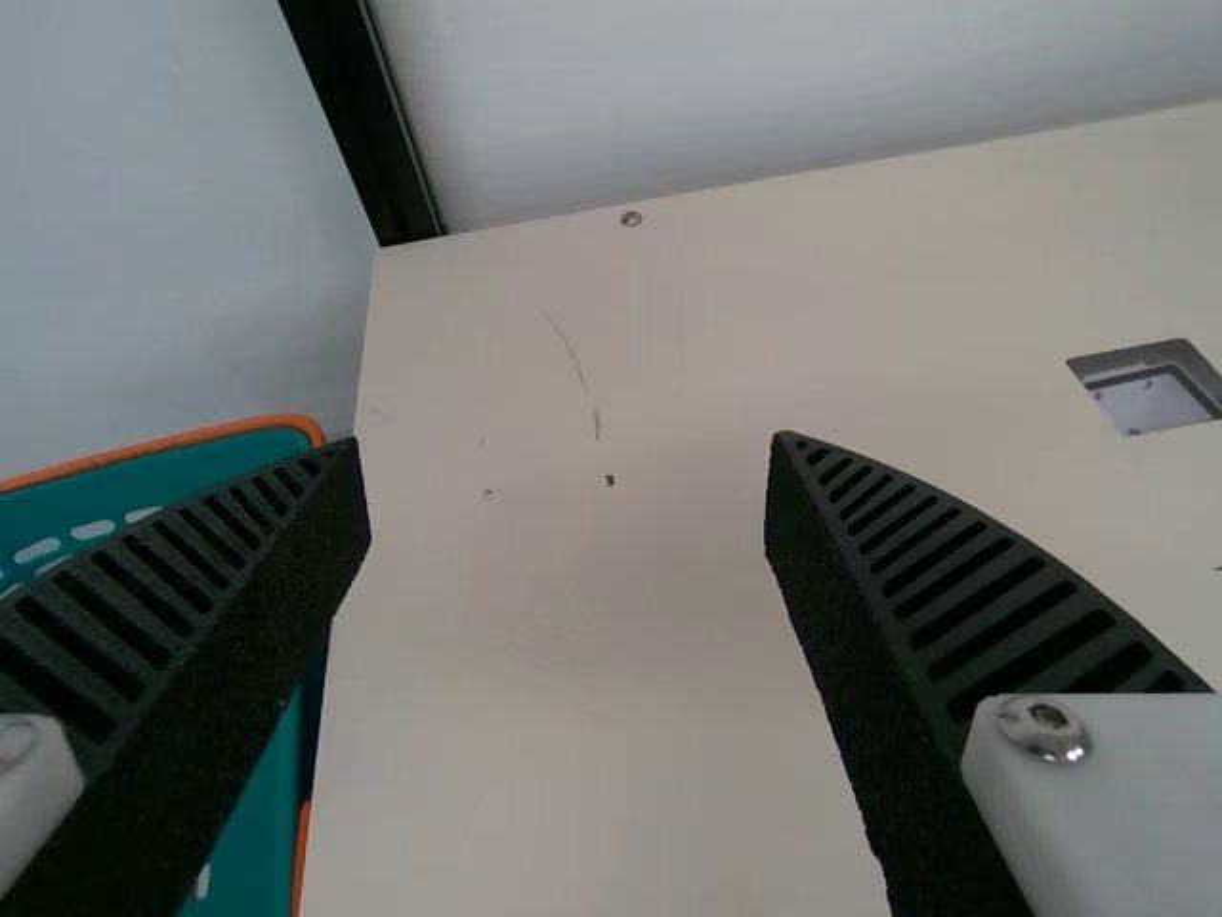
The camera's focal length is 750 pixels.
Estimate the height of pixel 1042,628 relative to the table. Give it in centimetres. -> 20.1
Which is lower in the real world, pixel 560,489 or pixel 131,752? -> pixel 560,489
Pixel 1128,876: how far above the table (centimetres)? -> 21.5
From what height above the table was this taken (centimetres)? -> 28.2
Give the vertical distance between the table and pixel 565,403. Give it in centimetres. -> 0.0
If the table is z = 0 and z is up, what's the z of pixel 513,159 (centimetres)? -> 2.1
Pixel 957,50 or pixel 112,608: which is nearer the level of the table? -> pixel 957,50
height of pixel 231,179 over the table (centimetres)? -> 4.2
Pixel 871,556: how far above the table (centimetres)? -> 19.4
